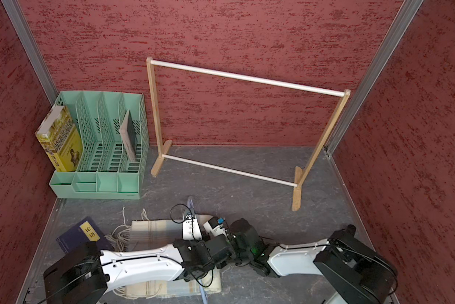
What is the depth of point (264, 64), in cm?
95.8
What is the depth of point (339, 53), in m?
0.928
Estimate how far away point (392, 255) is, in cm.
89.1
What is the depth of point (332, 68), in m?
0.972
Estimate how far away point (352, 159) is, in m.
1.118
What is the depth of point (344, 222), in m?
0.999
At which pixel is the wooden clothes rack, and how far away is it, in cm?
(164, 146), 122.5 cm
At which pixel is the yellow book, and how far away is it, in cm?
(58, 135), 95.7 cm
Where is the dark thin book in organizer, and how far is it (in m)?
(127, 131), 1.032 m
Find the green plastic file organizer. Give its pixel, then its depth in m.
(106, 174), 1.013 m
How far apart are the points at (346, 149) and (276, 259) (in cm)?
76.2
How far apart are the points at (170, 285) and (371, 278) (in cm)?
55.2
